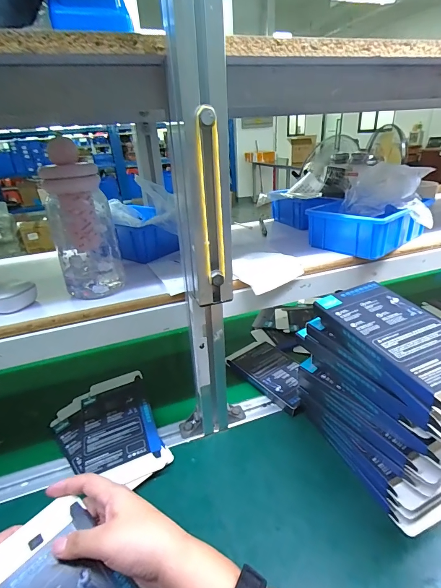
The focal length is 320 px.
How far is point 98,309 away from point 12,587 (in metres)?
0.27

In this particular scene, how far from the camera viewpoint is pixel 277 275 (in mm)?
469

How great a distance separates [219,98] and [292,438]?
1.487ft

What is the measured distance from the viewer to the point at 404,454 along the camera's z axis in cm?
34.8

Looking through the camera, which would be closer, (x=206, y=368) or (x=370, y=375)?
(x=370, y=375)

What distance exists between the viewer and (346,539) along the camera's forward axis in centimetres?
36.3

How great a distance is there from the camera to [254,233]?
0.65 meters

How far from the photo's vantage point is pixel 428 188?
2.551 ft

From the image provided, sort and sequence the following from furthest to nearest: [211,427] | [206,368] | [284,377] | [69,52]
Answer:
1. [284,377]
2. [211,427]
3. [206,368]
4. [69,52]

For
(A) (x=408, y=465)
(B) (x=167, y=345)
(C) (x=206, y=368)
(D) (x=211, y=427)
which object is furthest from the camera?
(B) (x=167, y=345)

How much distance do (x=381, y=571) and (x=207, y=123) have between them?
479 millimetres

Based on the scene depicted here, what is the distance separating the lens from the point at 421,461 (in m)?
0.35

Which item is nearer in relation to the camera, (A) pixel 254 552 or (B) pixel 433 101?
(A) pixel 254 552

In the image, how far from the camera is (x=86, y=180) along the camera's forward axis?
1.335 feet

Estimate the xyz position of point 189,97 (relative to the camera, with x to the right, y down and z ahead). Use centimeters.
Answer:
(-2.6, -16.5, 26.8)

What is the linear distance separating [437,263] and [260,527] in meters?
0.51

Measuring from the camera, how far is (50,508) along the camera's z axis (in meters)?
0.32

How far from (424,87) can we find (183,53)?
0.37 metres

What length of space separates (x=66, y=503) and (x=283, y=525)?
0.24 m

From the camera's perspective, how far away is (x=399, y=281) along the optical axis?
0.92 m

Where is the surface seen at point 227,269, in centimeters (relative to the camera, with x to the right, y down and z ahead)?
(0.8, -2.6, 34.3)

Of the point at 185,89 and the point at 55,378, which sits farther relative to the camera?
the point at 55,378

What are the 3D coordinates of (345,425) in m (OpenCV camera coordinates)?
(0.165, 0.174, 0.424)
